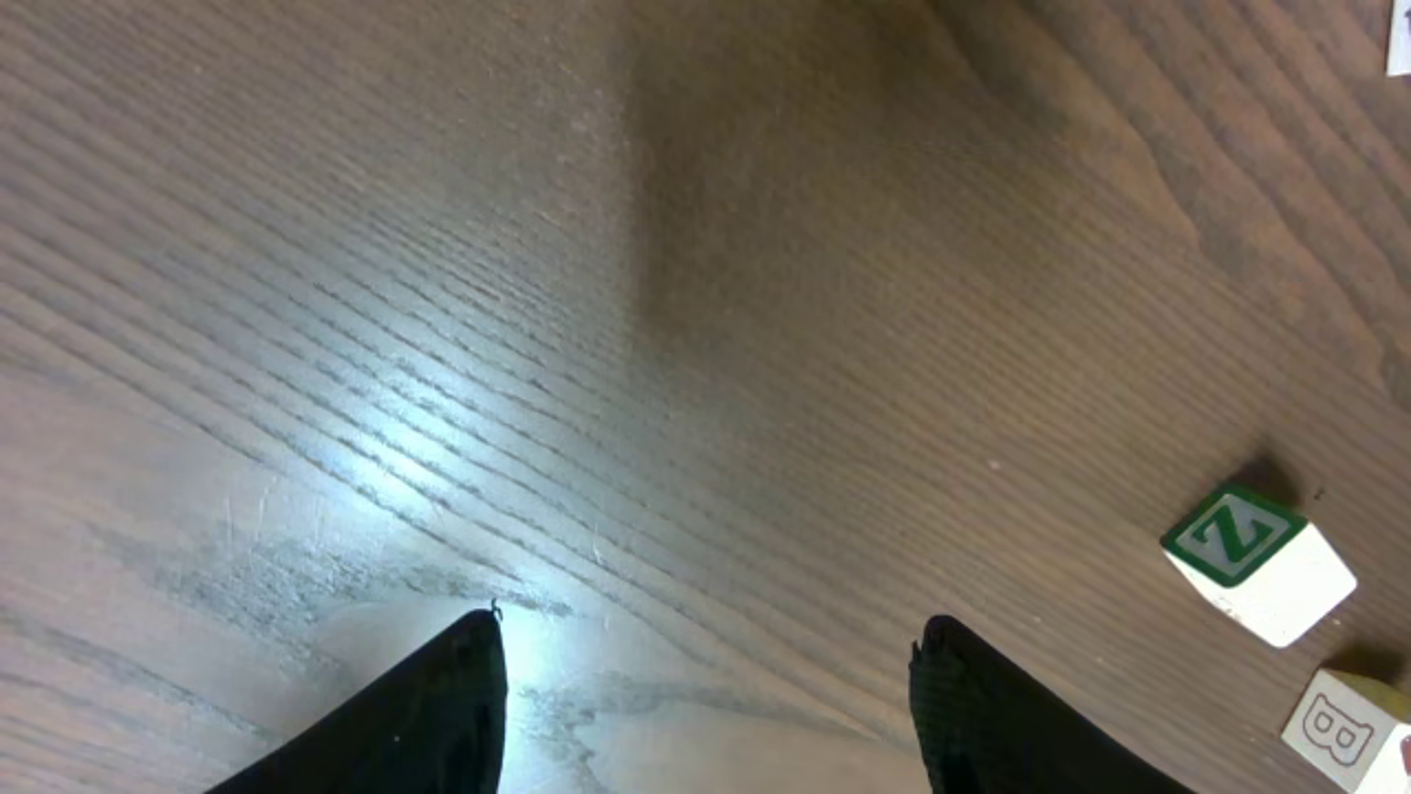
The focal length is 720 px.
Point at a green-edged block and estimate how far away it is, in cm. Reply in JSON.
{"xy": [1226, 539], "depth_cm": 21.4}
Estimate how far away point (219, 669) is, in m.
0.199
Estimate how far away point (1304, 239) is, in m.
0.207
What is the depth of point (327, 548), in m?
0.193
